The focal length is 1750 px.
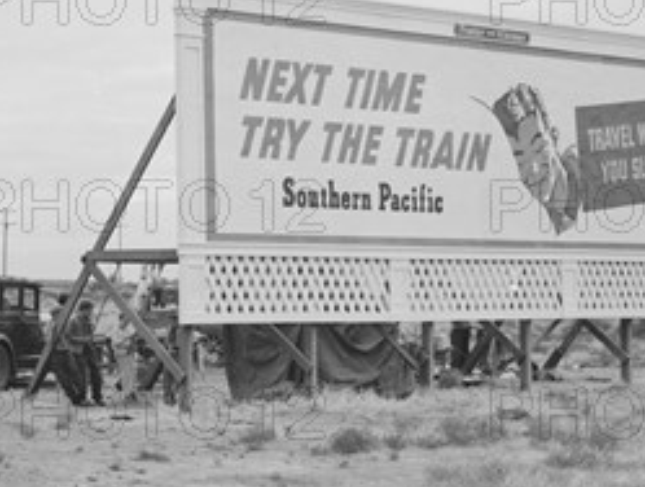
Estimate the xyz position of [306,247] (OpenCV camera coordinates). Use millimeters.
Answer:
(-224, 54, 25042)

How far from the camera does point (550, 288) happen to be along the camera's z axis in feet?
95.9

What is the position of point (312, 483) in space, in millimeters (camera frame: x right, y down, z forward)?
(-105, 2291, 16936)

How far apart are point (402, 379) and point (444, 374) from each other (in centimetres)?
180

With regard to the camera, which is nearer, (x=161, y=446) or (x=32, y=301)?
(x=161, y=446)

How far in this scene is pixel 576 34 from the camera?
29.2 meters

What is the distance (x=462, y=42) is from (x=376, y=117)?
2.21 m

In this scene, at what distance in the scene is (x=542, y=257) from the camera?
2900cm

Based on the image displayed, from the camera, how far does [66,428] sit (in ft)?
70.1

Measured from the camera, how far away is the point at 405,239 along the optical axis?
1051 inches

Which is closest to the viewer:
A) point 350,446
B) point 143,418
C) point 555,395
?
point 350,446

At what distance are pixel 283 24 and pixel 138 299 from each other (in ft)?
49.6

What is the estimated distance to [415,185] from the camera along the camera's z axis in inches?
1056

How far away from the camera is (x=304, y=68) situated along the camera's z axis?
24.9m

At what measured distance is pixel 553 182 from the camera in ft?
95.4

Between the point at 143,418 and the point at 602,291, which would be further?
the point at 602,291

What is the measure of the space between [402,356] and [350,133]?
13.8 ft

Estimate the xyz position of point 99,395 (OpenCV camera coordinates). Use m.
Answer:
(-3.22, 2.19, 25.25)

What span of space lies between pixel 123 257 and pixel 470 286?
6.02 m

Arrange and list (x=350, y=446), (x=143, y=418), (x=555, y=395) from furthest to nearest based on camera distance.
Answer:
1. (x=555, y=395)
2. (x=143, y=418)
3. (x=350, y=446)

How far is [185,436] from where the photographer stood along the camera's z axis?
21.2 meters

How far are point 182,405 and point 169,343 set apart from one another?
8560 mm

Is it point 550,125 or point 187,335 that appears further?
point 550,125
